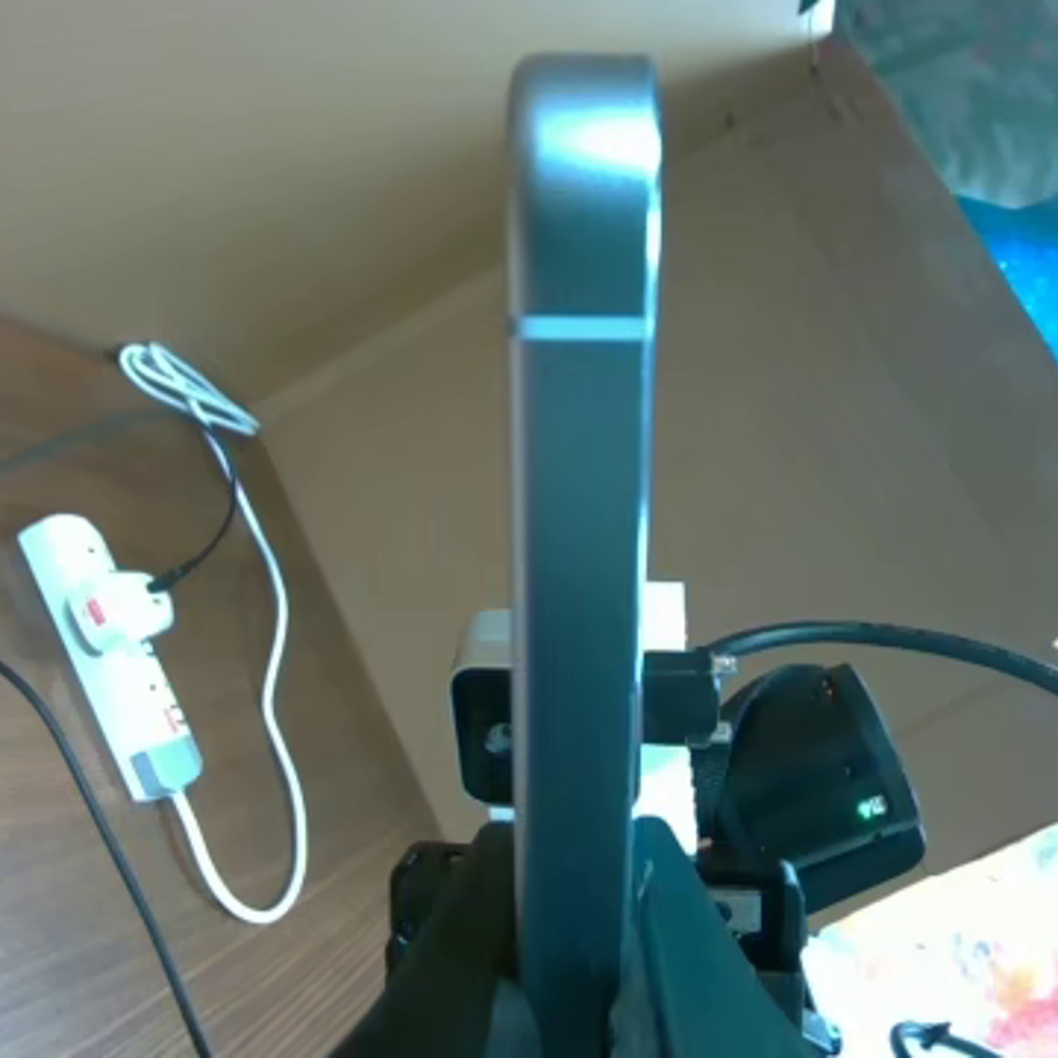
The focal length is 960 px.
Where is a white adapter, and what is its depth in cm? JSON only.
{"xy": [107, 606], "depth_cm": 61.0}
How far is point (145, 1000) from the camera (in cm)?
54.9
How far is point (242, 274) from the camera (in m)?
0.847
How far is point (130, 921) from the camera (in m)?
0.569
